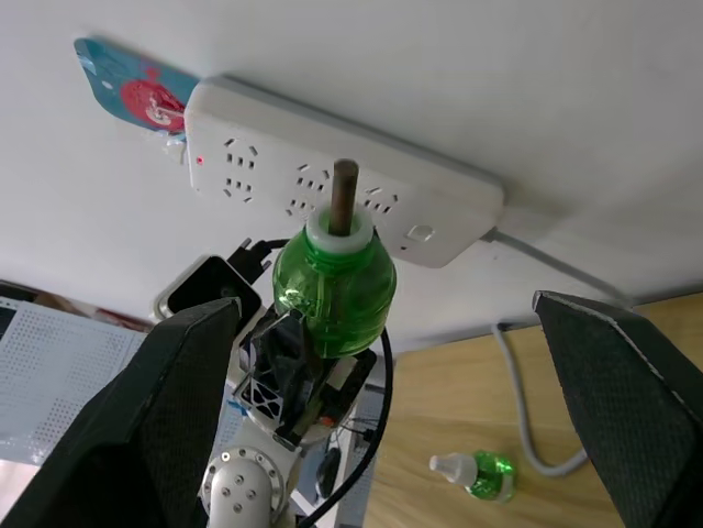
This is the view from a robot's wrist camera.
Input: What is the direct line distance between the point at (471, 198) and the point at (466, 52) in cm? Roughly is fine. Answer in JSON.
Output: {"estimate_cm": 9}
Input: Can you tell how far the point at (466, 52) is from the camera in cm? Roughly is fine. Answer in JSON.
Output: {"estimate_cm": 18}
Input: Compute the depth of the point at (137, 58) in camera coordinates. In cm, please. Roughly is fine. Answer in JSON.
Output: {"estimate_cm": 23}
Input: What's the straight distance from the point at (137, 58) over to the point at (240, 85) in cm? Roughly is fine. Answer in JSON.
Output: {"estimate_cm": 6}
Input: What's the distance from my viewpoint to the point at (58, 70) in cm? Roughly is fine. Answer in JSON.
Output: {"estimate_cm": 25}
